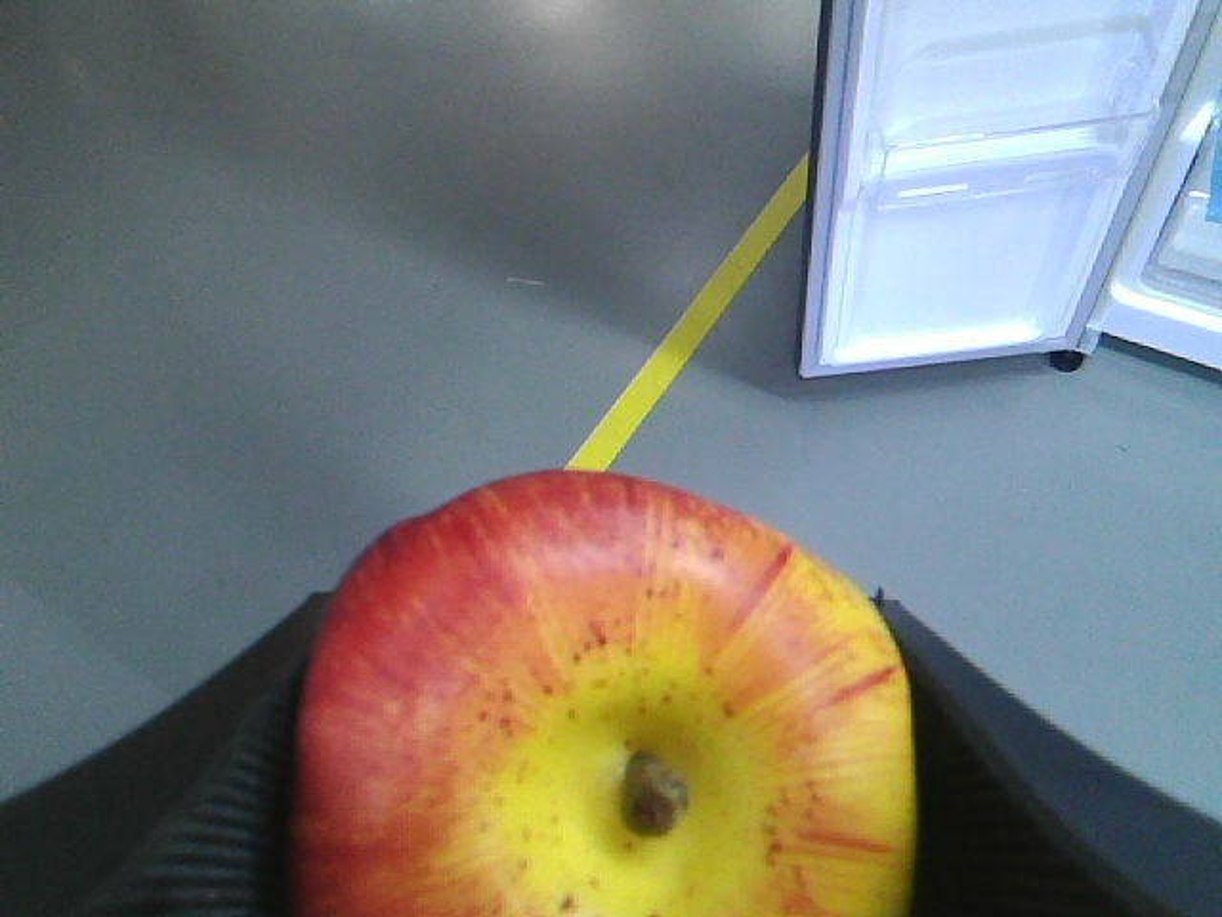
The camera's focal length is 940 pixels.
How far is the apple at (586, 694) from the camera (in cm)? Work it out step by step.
Actual span ~ 6.1 cm
Opposite edges: (302, 694), (907, 694)
Apparent span = 907 - 302 = 605 px
Distance from the camera = focal length * actual span / apparent span = 940 * 6.1 / 605 = 9.5 cm
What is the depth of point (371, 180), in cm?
183.6
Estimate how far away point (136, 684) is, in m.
1.222
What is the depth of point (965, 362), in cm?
139.0
